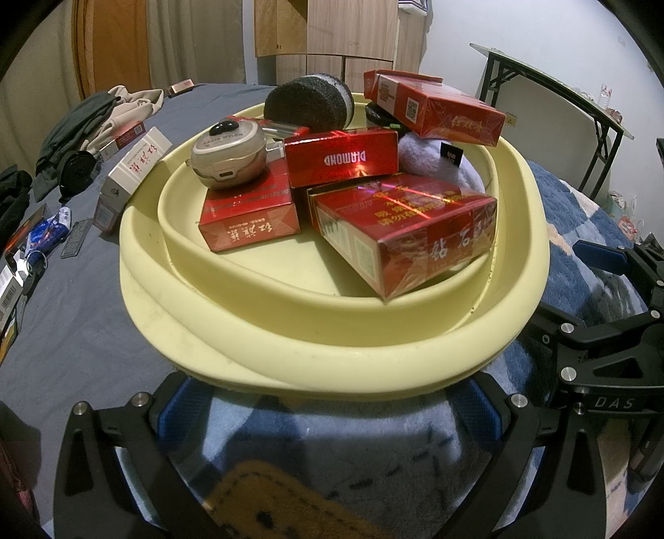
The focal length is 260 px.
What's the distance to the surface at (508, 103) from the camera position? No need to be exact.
1.07 meters.
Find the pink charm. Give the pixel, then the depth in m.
I don't see any pink charm in this image.
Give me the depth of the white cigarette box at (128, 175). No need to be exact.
About 0.10 meters.
